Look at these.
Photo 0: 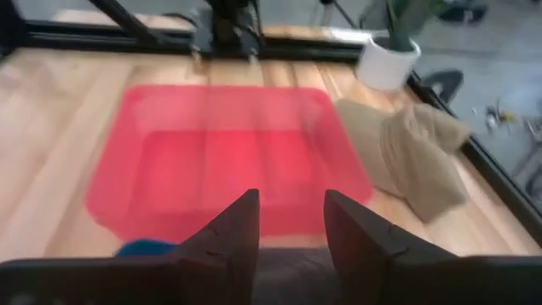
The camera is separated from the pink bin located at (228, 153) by 36.8 centimeters.
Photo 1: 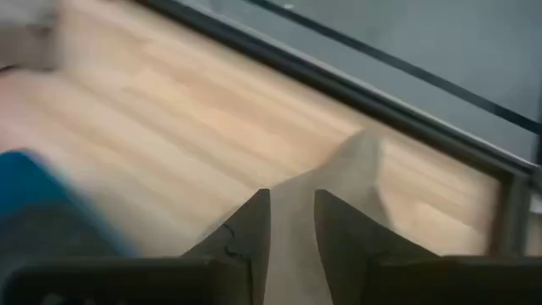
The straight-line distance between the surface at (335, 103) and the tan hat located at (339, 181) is 10.3 centimeters.
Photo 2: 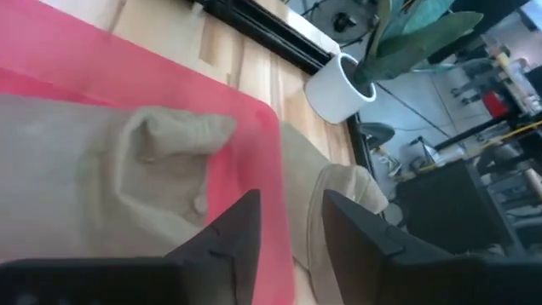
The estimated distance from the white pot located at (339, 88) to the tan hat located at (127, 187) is 34.1 centimeters.
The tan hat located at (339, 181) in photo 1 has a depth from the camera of 28.1 centimeters.
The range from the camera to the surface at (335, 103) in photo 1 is 33.2 centimeters.
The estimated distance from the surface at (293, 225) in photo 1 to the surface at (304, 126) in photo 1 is 11.7 centimeters.
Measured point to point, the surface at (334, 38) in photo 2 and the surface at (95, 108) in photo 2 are 272.0 centimeters apart.
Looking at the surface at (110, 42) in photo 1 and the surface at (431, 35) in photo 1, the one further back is the surface at (431, 35) in photo 1.
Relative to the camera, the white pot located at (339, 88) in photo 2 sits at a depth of 42.7 centimeters.
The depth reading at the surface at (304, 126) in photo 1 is 31.6 centimeters.
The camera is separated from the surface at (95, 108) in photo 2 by 19.4 centimeters.
